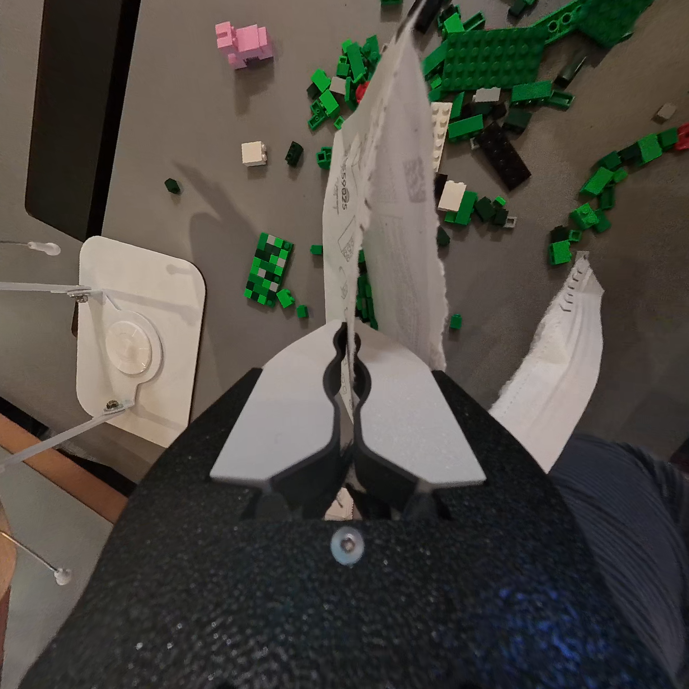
please estimate depth for the green pixel-pattern block near x=270, y=270
Use inches.
10.9

depth from camera for pixel x=680, y=449
Use inches.
8.9

What's the range from the camera to the torn white printed paper bag near x=395, y=223 in inches?
4.1

Tell me how far it is between pixel x=526, y=342 and the grey table near x=186, y=130. Use inches.
14.5

Please tell me the depth of the grey table near x=186, y=130 as seen from the camera. Use inches.
11.0

Given the pink brick animal near x=246, y=45 and the white face mask near x=552, y=365, return the one closer to the camera.
white face mask

Are the camera and pixel x=594, y=336 separated by more than 2.4 in?
yep

